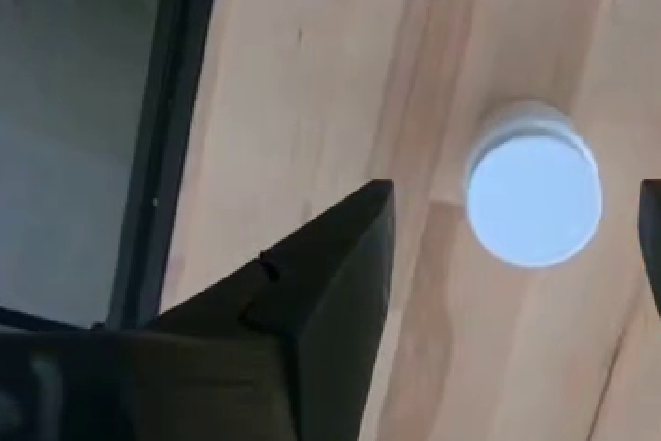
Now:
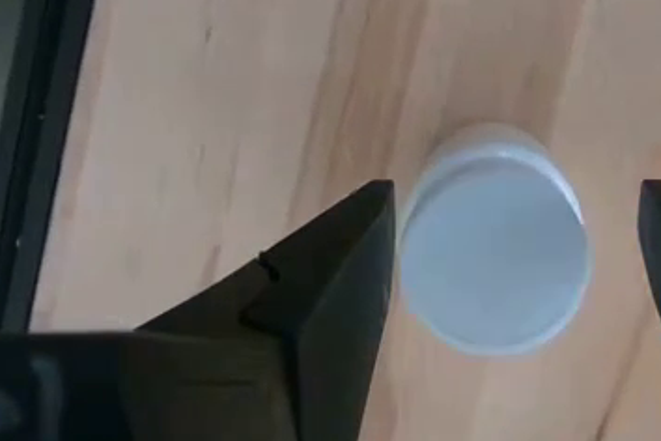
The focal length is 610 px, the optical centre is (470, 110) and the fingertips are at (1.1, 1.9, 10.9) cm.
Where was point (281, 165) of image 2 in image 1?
[359, 134]
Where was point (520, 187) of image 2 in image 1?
[549, 150]
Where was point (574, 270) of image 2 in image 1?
[589, 209]
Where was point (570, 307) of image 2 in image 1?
[588, 234]
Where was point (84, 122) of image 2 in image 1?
[206, 104]
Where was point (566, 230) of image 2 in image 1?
[583, 182]
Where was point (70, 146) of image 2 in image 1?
[195, 123]
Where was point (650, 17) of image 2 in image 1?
[655, 13]
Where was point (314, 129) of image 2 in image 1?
[386, 105]
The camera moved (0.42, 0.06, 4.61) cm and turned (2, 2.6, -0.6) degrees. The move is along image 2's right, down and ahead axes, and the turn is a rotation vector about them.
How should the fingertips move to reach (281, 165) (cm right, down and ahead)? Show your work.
In image 1: (359, 134)
Lens distortion: small
With the camera's turn undone = (359, 134) rotated by (-2, -2.6, 0.6) degrees = (330, 154)
Disparity in x = 330 - 281 = 49 px
Pixels from centre = 330 - 470 = -140 px
Depth = (focal length * move right - pixels from centre * move ahead) / disparity = (610 * 0.42 - (-140) * 4.61) / 49 = (256.2 - (-645.4)) / 49 = 901.6 / 49 = 18.4 cm
Right of the camera = (x - centre x) * depth / focal length = (281 - 470) * 18.4 / 610 = -5.7 cm
Down from the camera = (y - centre y) * depth / focal length = (165 - 110) * 18.4 / 610 = 1.7 cm
From the fingertips = (right, down, depth) - fingertips = (-5.7, 1.7, 18.4) - (1.1, 1.9, 10.9) = (-6.8, -0.2, 7.5) cm
Would closing now pinch that exact spot? no
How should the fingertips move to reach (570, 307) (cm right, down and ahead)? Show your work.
In image 1: (588, 234)
Lens distortion: small
With the camera's turn undone = (588, 234) rotated by (-2, -2.6, 0.6) degrees = (559, 256)
Disparity in y = 256 - 307 = -51 px
Pixels from centre = 256 - 110 = 146 px
Depth = (focal length * move down - pixels from centre * move ahead) / disparity = (610 * 0.06 - 146 * 4.61) / (-51) = (36.6 - 673.06) / (-51) = -636.46 / (-51) = 12.5 cm
Right of the camera = (x - centre x) * depth / focal length = (570 - 470) * 12.5 / 610 = 2.0 cm
Down from the camera = (y - centre y) * depth / focal length = (307 - 110) * 12.5 / 610 = 4.0 cm
From the fingertips = (right, down, depth) - fingertips = (2.0, 4.0, 12.5) - (1.1, 1.9, 10.9) = (0.9, 2.1, 1.6) cm
Would closing now pinch that exact spot? no
